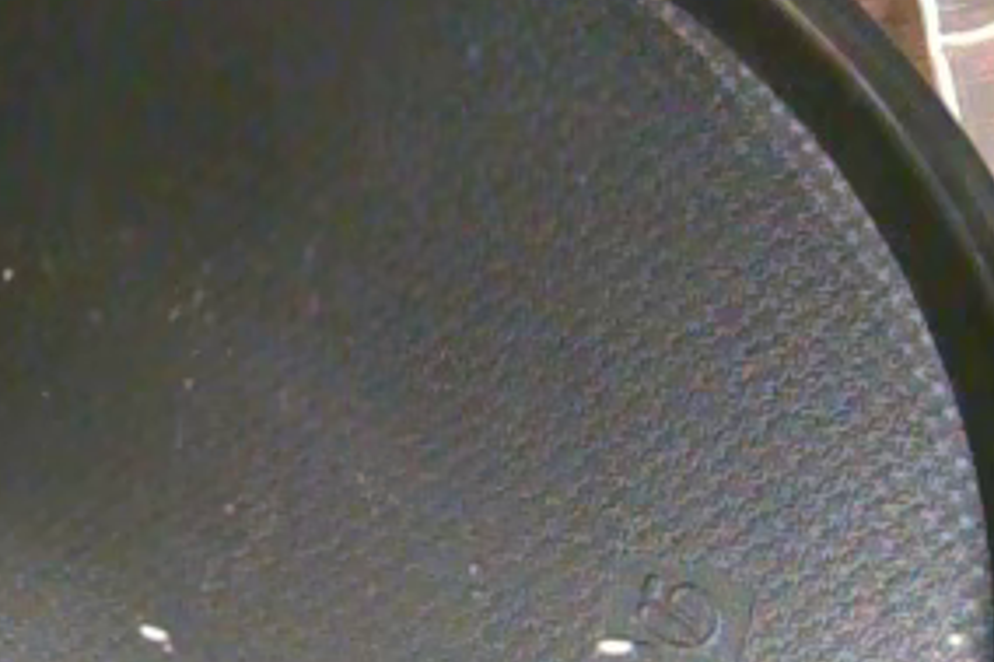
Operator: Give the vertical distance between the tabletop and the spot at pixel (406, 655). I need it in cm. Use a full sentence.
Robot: The spot at pixel (406, 655) is 0.0 cm above the tabletop.
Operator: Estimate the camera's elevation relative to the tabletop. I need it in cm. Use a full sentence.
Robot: The camera is 23.8 cm above the tabletop.
